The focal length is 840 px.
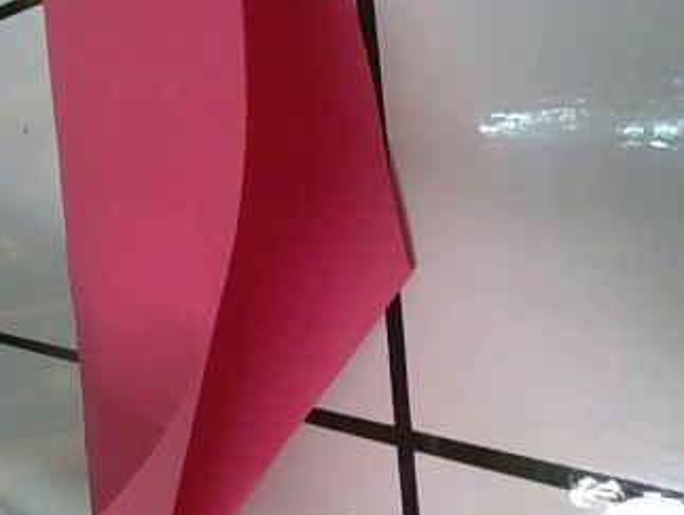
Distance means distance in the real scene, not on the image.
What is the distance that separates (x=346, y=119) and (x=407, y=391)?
0.050 metres

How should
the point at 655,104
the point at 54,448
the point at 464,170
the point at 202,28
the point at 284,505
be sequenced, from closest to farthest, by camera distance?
1. the point at 655,104
2. the point at 464,170
3. the point at 202,28
4. the point at 284,505
5. the point at 54,448

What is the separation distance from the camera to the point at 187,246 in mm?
179

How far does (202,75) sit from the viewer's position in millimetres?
165

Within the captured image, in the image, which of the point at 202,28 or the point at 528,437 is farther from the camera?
the point at 202,28

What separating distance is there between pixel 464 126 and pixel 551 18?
2.1cm

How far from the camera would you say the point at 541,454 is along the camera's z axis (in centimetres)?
13.7

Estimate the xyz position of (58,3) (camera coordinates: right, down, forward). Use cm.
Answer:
(-7.0, -6.3, 20.2)

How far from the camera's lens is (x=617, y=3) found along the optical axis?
0.380 feet

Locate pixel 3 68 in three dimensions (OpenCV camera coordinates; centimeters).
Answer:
(-9.9, -5.5, 23.5)

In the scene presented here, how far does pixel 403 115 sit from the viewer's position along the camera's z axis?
0.469 ft

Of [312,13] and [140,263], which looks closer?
[312,13]

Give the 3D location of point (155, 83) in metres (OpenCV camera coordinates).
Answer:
(-0.040, -0.037, 0.177)

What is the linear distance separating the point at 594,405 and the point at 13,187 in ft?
0.604

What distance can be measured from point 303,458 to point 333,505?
0.011 metres

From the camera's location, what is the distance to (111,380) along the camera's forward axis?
0.707ft

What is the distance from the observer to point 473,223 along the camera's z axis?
0.452 ft

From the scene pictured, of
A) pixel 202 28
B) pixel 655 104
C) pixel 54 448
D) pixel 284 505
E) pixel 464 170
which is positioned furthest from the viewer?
pixel 54 448

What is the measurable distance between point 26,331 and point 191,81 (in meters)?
0.127

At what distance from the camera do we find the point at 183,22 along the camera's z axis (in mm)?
167

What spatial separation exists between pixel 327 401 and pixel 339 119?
0.188ft

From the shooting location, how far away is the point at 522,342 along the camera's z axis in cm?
13.6

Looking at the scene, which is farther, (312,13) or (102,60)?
(102,60)
